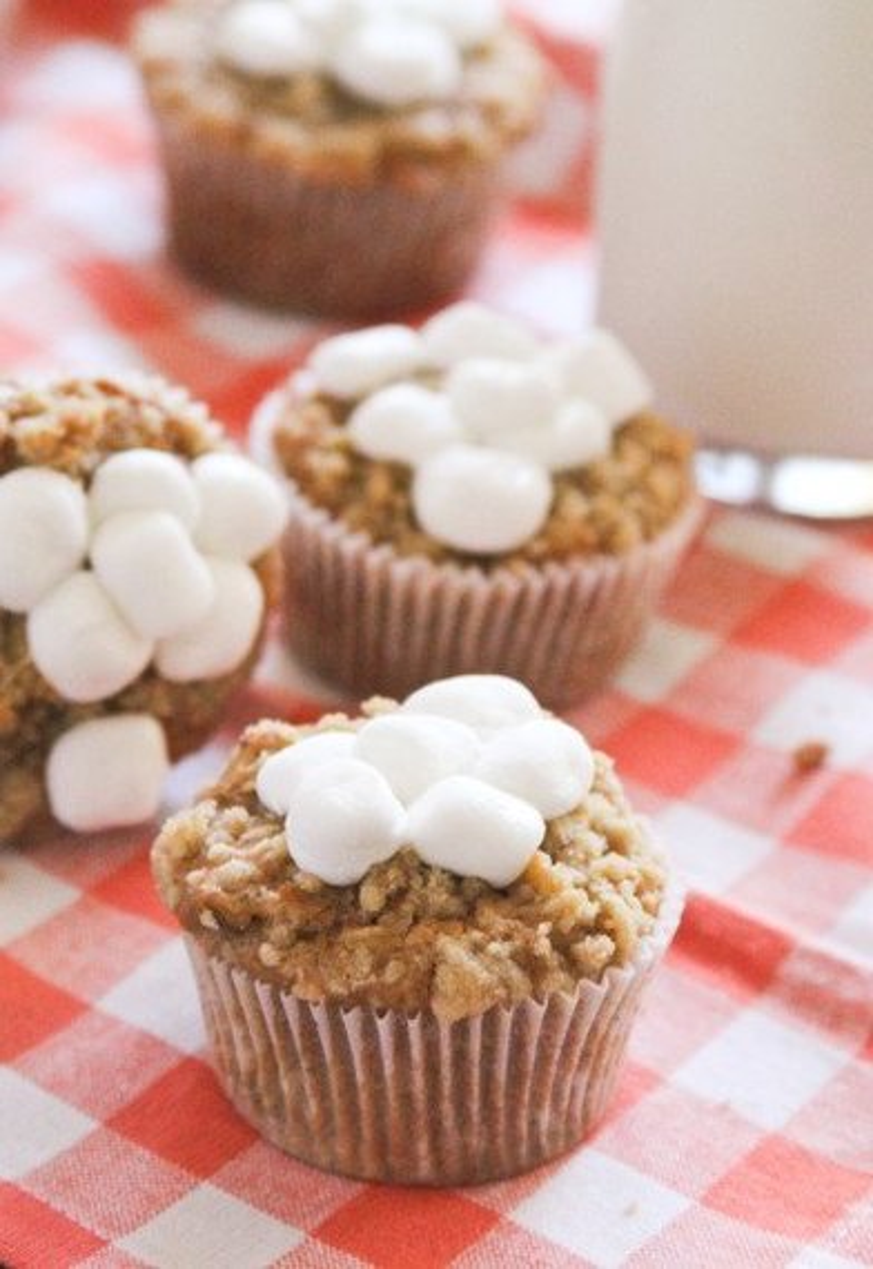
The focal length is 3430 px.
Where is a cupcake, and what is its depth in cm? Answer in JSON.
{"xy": [419, 933], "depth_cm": 44.8}
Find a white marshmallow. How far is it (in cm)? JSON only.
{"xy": [482, 499], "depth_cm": 53.7}
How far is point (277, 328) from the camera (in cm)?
67.7
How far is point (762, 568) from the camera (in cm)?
61.6
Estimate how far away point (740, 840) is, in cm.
54.1
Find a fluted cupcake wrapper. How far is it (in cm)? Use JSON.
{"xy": [424, 1074], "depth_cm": 45.3}
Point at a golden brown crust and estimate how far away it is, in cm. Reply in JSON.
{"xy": [408, 902], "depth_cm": 45.1}
